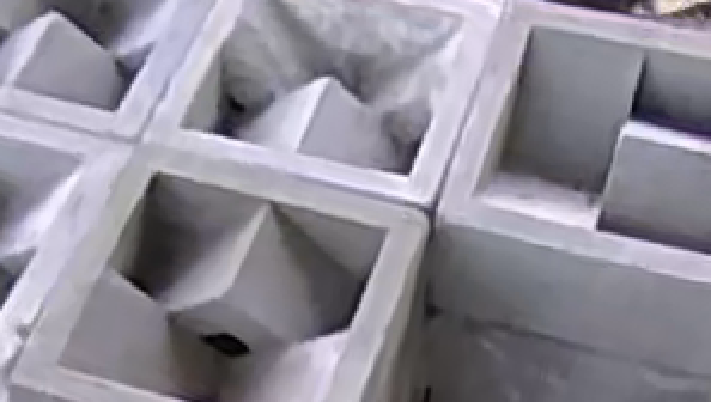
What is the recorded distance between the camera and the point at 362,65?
3.872ft

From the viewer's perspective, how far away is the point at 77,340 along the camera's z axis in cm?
96.1

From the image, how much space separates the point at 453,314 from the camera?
111.8cm

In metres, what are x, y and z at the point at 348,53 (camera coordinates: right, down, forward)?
(-0.005, -0.105, 1.181)

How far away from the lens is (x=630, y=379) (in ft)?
3.568

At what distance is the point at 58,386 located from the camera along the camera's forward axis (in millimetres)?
946

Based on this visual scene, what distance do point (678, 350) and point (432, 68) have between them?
0.246 metres

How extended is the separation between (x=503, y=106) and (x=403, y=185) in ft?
0.307

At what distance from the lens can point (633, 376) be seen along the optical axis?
1.087 m

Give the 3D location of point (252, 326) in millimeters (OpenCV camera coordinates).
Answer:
(-64, 79, 1032)

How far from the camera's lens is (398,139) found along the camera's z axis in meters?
1.103

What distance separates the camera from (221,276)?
103.1 cm

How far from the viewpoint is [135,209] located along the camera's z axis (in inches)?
40.52

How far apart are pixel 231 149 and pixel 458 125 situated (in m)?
0.148

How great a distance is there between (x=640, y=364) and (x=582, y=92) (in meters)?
0.184

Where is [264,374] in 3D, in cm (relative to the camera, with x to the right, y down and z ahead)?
(-5.5, 10.5, 100.4)
